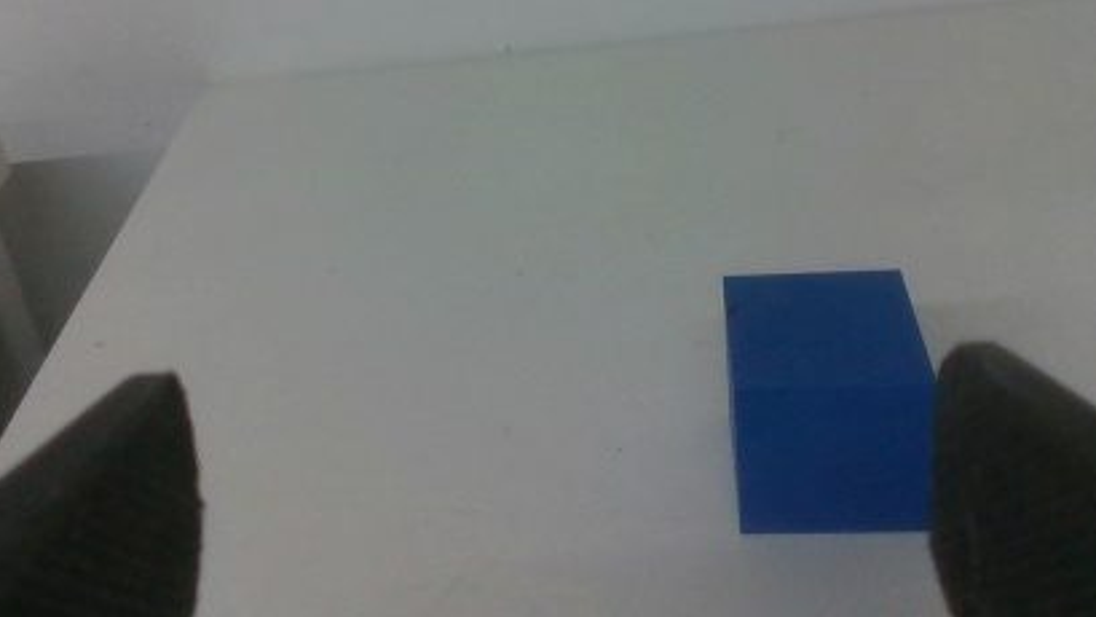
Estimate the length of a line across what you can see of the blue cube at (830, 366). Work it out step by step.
True size ~ 6.9 cm
Edges: (827, 276), (836, 533)
Apparent size = sqrt((836 - 827)**2 + (533 - 276)**2) = 257 px
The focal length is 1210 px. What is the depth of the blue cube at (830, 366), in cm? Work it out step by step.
Distance = focal length * true size / apparent size = 1210 * 6.9 / 257 = 32.5 cm
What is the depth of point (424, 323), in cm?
44.5
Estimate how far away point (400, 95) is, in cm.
63.0
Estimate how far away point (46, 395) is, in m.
0.437
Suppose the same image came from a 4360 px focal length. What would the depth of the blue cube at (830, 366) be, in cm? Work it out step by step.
Distance = focal length * true size / apparent size = 4360 * 6.9 / 257 = 117.1 cm
